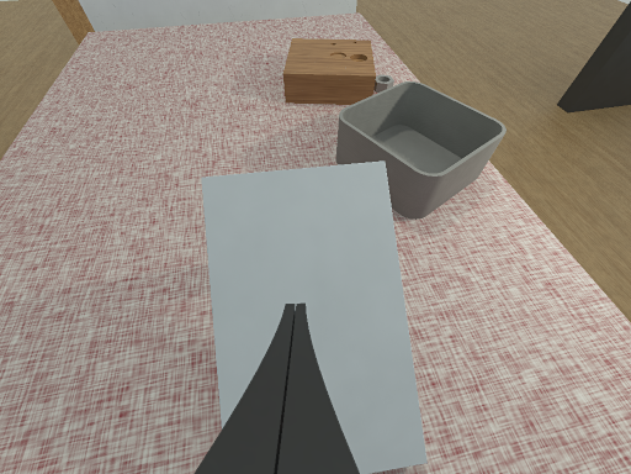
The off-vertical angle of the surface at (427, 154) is 90°.
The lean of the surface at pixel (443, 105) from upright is 0°.
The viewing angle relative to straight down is 36°.
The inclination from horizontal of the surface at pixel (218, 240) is 31°.
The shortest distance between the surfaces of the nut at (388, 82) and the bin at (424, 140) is 4.6 inches.
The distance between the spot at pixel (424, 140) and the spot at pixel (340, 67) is 8.7 inches.
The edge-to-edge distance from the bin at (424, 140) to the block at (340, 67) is 3.1 inches.
